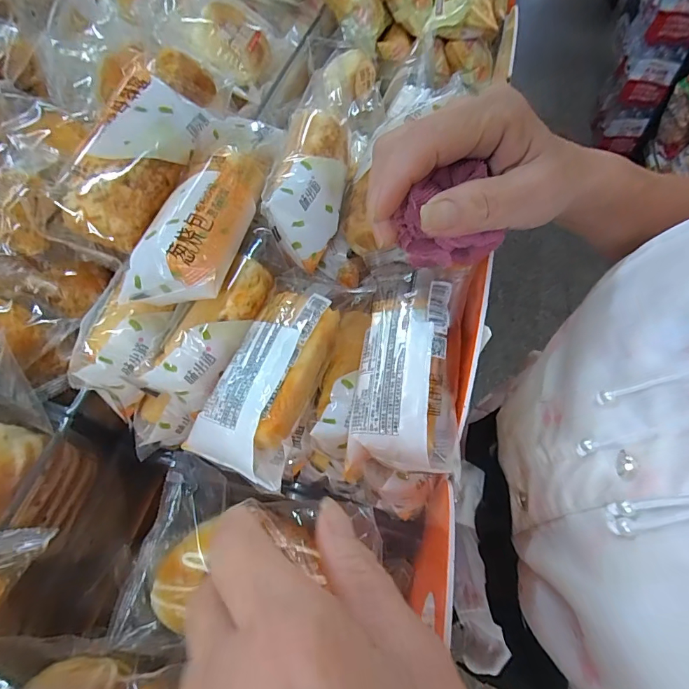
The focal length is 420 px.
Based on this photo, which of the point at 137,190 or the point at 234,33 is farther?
the point at 234,33

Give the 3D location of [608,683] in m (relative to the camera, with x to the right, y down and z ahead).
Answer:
(0.114, 0.146, 0.179)

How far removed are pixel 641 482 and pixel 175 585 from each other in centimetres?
29.4

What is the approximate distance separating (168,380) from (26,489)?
11.7cm

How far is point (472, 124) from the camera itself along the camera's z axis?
189 millimetres

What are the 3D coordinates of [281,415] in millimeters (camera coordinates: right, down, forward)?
(-37, 41, 242)

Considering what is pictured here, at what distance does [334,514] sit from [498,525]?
0.728 ft

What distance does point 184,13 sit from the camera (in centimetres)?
46.4

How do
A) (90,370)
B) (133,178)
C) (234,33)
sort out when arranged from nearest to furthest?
1. (90,370)
2. (133,178)
3. (234,33)

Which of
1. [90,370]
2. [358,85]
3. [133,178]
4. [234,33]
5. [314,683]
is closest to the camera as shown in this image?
[314,683]

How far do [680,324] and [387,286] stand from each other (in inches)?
5.97

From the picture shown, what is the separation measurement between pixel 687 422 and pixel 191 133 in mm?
321

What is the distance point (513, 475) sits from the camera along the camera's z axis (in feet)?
0.96

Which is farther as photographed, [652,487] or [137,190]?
[137,190]

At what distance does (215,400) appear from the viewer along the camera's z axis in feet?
0.81

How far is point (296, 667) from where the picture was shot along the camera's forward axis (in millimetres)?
99

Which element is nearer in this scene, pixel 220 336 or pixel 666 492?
pixel 666 492

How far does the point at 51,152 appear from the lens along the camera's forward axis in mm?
285

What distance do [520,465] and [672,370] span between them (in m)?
0.12

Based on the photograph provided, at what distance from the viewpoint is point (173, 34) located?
1.563 feet

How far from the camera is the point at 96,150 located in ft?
0.82

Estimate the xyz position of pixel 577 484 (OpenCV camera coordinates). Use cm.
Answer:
(12.4, 7.4, 22.1)

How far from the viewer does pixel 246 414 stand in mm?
231
